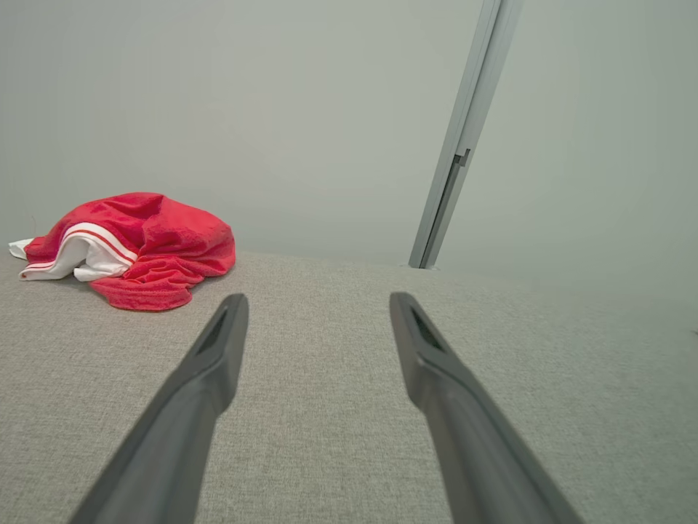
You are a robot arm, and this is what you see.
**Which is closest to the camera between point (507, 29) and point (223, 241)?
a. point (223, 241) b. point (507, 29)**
a. point (223, 241)

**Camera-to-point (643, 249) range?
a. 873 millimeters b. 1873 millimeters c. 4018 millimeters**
a. 873 millimeters

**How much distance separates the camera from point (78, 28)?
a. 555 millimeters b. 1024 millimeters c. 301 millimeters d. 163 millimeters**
a. 555 millimeters

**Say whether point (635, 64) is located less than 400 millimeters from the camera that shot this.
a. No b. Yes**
a. No

